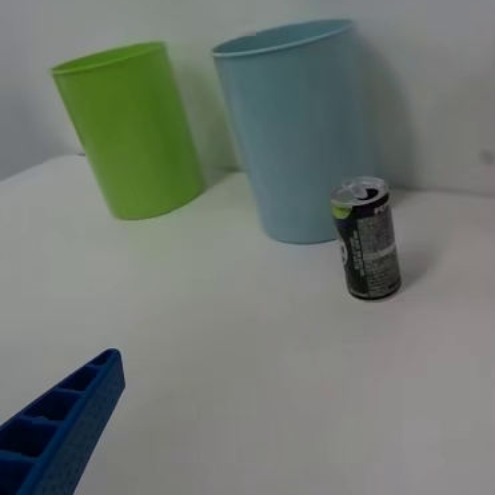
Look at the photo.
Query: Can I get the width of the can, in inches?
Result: around 1.9 inches
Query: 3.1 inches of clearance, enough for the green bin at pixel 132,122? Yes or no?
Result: no
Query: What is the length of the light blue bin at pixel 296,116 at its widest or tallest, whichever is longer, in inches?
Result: around 10.2 inches
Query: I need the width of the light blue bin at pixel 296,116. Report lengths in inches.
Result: around 5.4 inches
